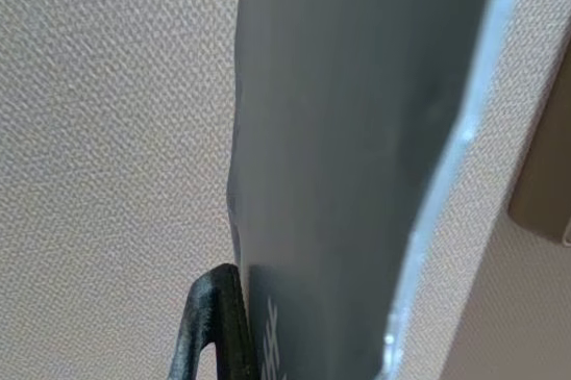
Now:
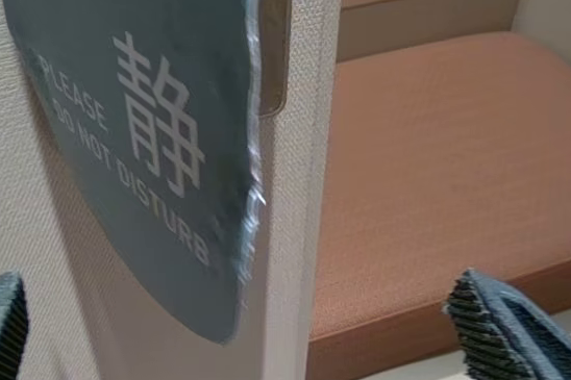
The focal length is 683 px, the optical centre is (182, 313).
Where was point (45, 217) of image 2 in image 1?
[448, 278]
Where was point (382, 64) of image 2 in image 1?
hidden
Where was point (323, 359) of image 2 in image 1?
out of view
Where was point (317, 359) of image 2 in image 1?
out of view
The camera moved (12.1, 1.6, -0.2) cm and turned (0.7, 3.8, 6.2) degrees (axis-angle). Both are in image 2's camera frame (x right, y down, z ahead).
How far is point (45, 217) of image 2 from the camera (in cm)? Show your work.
Same point in image 1: (448, 278)
Lens distortion: small
Without the rotation = (448, 278) rotated by (-0.7, -3.8, -6.2) degrees = (392, 262)
Shift in x = 392 − 45 = 347 px
Pixels from centre = 392 − 182 = 210 px
Depth = (focal length × move right − pixels from centre × move ahead) ÷ shift = (683 × 12.1 − 210 × (-0.2)) ÷ 347 = (8264.3 − (-42)) ÷ 347 = 8306.3 ÷ 347 = 23.9 cm
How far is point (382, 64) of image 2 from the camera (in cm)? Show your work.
Same point in image 1: hidden, so can't triangulate
Depth ≈ 92.4 cm
